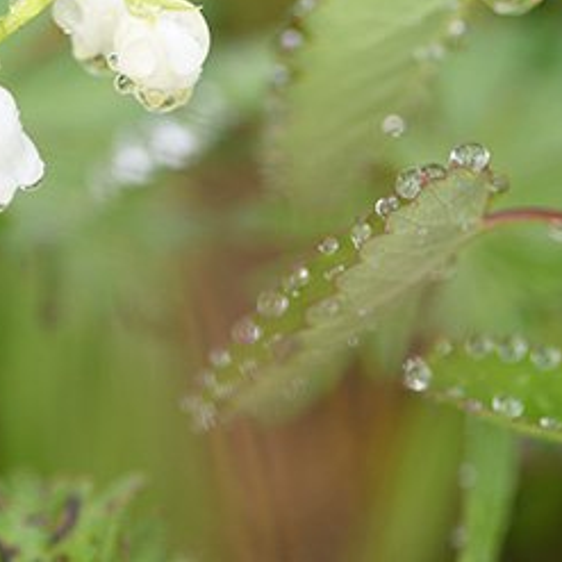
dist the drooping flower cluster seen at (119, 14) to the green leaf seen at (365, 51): 1.9cm.
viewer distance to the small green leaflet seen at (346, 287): 12.6cm.
